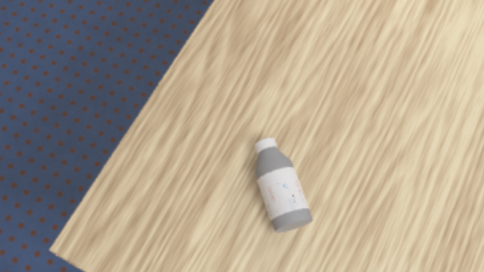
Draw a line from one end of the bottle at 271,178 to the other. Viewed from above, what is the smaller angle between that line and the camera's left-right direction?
about 72 degrees
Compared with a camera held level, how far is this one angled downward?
about 67 degrees
